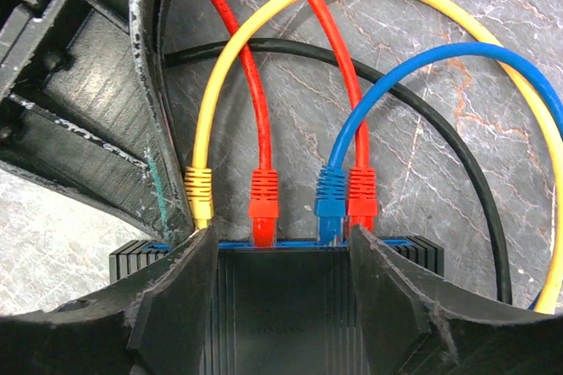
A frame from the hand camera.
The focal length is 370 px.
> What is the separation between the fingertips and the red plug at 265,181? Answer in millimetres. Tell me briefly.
Approximately 29 mm.
